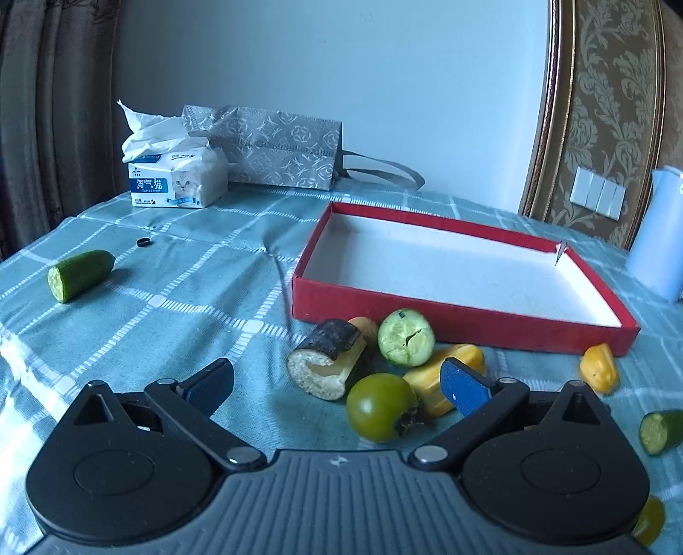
The photo places point <293, 311> at a depth of 8.6 in.
The real-world distance between point <364, 282> and point <451, 417> is approximately 5.6 in.
Point <451, 417> sits 6.3 in from the camera.
